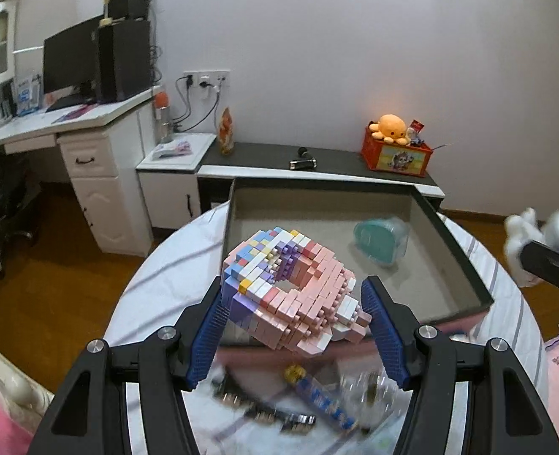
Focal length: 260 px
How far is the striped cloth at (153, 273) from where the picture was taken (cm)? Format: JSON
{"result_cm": 28.3}
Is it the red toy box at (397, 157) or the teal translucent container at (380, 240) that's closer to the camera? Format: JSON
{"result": "teal translucent container"}
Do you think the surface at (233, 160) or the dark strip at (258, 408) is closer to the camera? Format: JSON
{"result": "dark strip at (258, 408)"}
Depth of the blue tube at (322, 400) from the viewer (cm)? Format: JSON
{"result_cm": 17.7}
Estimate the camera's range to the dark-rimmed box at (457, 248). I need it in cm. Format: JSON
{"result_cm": 27.2}
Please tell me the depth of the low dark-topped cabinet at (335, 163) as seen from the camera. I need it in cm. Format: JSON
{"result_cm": 121.9}
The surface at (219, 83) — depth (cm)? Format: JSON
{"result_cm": 114.3}
